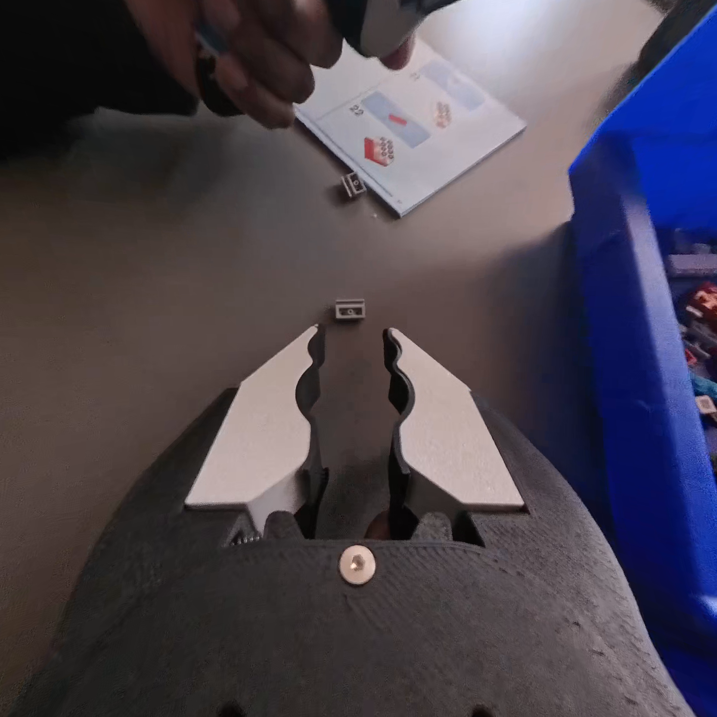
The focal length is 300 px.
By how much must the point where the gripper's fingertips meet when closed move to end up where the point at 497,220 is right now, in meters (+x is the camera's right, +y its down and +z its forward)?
(0.091, -0.073, 0.040)

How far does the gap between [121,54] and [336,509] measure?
247mm

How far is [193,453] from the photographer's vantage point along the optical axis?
7.3 cm

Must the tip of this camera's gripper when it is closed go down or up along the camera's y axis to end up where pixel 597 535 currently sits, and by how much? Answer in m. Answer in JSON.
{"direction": "down", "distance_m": 0.050}

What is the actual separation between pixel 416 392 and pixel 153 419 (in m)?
0.134

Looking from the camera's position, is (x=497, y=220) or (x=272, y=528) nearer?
(x=272, y=528)

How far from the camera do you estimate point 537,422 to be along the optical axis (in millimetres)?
157

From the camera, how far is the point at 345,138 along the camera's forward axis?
205 mm

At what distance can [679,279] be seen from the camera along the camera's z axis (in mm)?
181

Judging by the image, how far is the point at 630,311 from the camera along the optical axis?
12.4 cm

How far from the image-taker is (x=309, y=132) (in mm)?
208

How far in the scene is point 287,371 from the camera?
10.2 centimetres

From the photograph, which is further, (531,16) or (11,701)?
(531,16)

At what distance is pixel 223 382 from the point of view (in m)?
0.157

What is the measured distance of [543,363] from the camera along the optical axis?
0.166 meters

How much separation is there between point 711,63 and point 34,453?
341mm

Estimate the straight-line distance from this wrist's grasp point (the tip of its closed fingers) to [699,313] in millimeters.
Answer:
188

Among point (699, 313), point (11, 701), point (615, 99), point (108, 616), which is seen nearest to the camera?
point (108, 616)

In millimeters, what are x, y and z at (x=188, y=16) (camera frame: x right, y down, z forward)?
(-79, -160, 140)

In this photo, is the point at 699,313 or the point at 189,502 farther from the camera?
the point at 699,313

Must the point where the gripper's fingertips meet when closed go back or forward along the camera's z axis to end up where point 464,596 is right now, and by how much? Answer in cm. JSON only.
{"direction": "back", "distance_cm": 10.6}

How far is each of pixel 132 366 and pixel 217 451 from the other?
0.119 m

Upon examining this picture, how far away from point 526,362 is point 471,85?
0.215 meters

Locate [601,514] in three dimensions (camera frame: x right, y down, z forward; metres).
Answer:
(0.117, 0.075, 0.145)

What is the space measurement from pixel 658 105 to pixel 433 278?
0.121 metres

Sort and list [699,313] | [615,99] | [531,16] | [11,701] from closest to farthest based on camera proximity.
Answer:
[11,701] → [699,313] → [615,99] → [531,16]

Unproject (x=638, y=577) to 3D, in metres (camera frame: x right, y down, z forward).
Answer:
(0.103, 0.081, 0.111)
